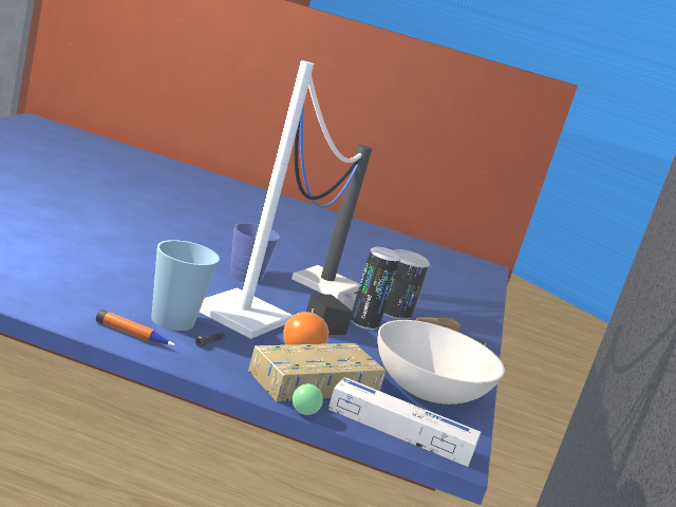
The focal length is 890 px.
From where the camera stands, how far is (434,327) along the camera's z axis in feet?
4.650

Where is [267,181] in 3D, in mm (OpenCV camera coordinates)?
(-172, -177, 2176)

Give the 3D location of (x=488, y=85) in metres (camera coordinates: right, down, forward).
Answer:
(0.340, -0.380, 2.010)

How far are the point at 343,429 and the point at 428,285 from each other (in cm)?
69.8

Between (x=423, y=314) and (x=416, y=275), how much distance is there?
118mm

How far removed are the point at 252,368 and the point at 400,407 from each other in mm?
211

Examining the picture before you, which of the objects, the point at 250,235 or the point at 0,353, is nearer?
the point at 250,235

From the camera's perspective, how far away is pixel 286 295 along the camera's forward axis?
155.3 cm

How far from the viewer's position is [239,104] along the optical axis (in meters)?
2.142

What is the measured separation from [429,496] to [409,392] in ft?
3.457

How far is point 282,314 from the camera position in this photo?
56.20 inches

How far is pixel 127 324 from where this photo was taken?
1241 millimetres

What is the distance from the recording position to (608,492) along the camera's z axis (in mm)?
1598

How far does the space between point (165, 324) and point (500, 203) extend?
102.2cm

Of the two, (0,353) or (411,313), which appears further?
(0,353)

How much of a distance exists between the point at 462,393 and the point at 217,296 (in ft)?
1.398

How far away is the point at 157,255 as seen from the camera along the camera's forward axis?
127.7 centimetres

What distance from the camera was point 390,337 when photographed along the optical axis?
1.379 metres

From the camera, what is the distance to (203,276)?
1275mm

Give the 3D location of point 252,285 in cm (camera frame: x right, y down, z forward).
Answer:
(-13.3, 5.0, 138.9)
